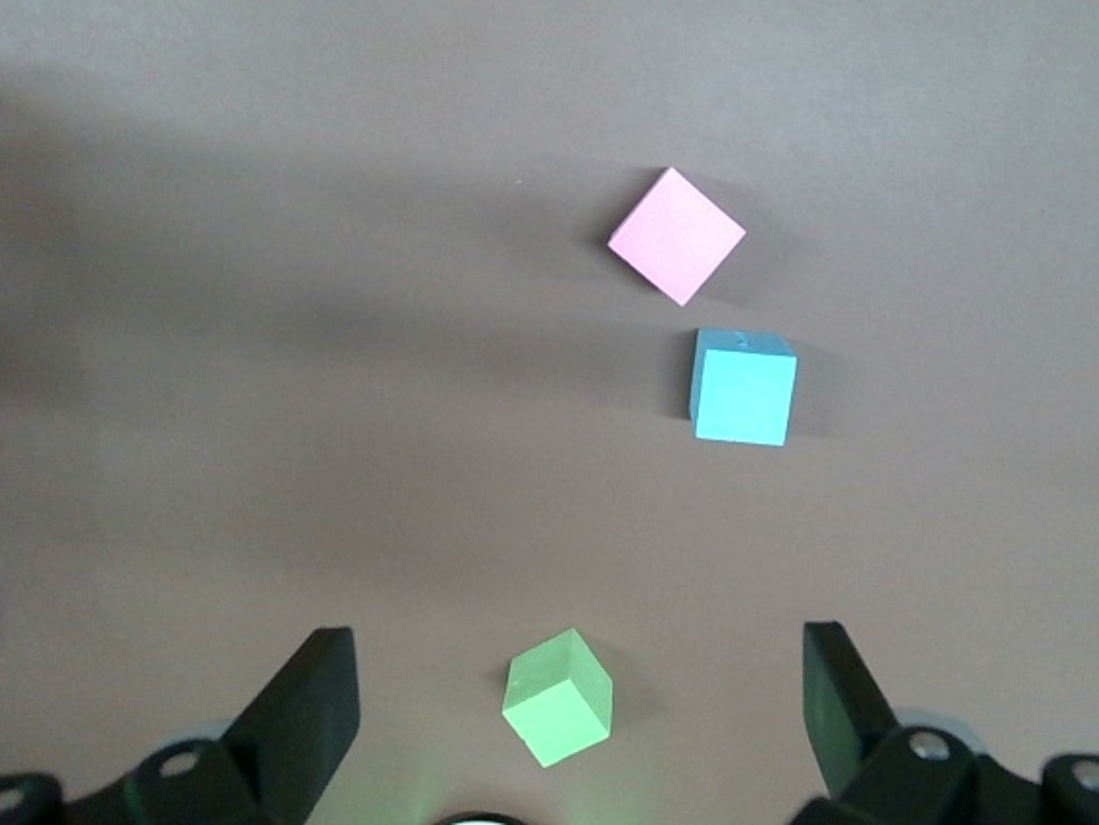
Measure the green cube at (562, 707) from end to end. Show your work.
Real span ≈ 8.3 cm
Endpoints: (531, 649), (584, 747)
Span in the image = √((584 − 531)² + (747 − 649)²) = 111 px
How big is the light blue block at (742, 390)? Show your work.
Real span ≈ 7.2 cm
Endpoints: (737, 440), (748, 332)
Span in the image = √((748 − 737)² + (440 − 332)²) = 109 px
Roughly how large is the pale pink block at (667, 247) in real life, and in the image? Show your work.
Real span ≈ 5.9 cm
Endpoints: (644, 276), (707, 199)
Span in the image = √((707 − 644)² + (276 − 199)²) = 99 px
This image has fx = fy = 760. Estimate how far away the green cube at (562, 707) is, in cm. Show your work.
Distance from the camera = focal length × real span ÷ span in the image = 760 × 8.3 ÷ 111 = 56.8 cm
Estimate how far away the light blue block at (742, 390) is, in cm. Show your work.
Distance from the camera = focal length × real span ÷ span in the image = 760 × 7.2 ÷ 109 = 50.2 cm
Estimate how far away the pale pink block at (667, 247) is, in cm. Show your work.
Distance from the camera = focal length × real span ÷ span in the image = 760 × 5.9 ÷ 99 = 45.3 cm
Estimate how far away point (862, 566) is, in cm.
58.4
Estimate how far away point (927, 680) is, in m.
0.613
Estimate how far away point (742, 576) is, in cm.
58.8
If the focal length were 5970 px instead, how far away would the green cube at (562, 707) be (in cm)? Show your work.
Distance from the camera = focal length × real span ÷ span in the image = 5970 × 8.3 ÷ 111 = 446.4 cm
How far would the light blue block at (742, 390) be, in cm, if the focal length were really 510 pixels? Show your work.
Distance from the camera = focal length × real span ÷ span in the image = 510 × 7.2 ÷ 109 = 33.7 cm
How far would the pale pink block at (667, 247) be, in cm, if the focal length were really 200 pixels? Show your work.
Distance from the camera = focal length × real span ÷ span in the image = 200 × 5.9 ÷ 99 = 11.9 cm
